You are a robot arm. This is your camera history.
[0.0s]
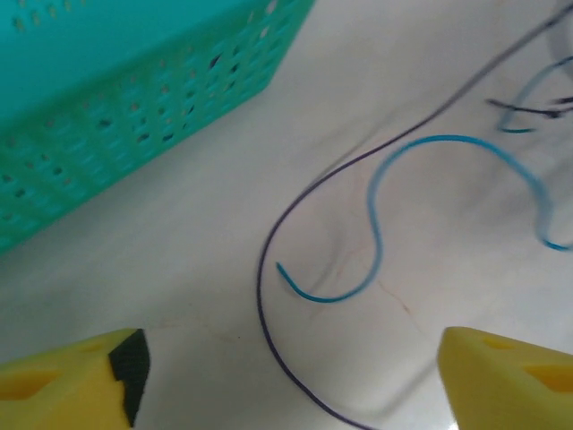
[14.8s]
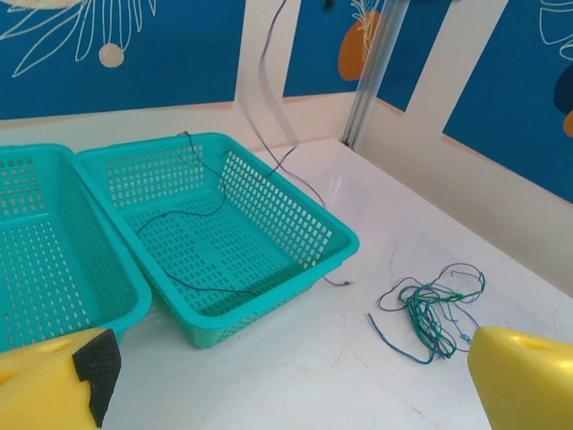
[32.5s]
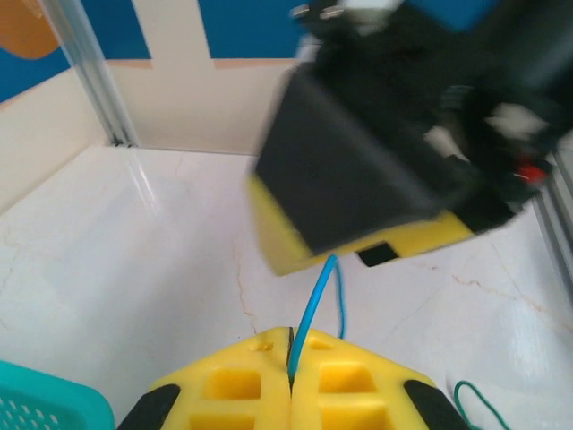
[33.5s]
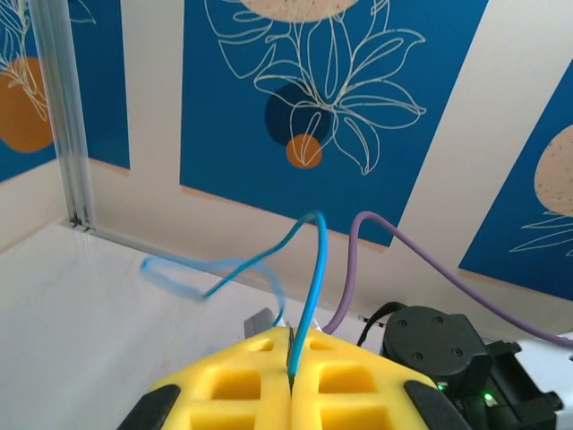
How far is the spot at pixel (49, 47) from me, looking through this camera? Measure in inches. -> 23.4 in
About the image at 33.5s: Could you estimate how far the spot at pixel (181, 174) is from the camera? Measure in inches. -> 26.7 in
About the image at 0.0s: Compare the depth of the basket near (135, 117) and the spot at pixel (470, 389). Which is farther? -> the basket near (135, 117)
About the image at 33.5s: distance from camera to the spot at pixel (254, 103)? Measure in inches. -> 22.7 in
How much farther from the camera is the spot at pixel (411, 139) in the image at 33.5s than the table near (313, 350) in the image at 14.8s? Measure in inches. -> 3.6 in
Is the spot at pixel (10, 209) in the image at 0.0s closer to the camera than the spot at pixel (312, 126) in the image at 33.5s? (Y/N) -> Y
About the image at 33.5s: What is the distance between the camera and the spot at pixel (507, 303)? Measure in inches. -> 24.6 in
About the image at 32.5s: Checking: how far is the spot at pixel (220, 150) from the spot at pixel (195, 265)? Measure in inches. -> 12.7 in
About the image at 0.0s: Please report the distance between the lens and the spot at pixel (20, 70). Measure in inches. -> 2.3 in
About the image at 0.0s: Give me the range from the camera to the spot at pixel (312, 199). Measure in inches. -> 6.8 in
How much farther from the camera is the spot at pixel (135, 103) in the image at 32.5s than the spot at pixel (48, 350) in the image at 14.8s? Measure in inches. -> 22.6 in
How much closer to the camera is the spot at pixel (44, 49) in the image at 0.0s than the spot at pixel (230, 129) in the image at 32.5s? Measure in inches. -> 22.2 in
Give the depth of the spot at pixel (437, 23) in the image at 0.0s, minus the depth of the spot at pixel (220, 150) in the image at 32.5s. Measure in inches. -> -17.4 in
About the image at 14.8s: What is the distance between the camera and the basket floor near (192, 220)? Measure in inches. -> 22.9 in
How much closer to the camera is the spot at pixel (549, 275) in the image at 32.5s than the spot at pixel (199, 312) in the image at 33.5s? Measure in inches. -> 10.1 in
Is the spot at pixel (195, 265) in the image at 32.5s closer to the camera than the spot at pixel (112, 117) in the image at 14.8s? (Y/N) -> Y
